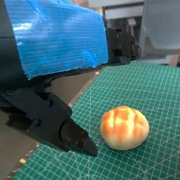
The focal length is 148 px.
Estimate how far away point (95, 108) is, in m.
0.305
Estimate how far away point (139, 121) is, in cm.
22.2
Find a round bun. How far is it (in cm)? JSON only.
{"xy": [124, 128], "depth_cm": 21.4}
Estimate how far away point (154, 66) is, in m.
0.386
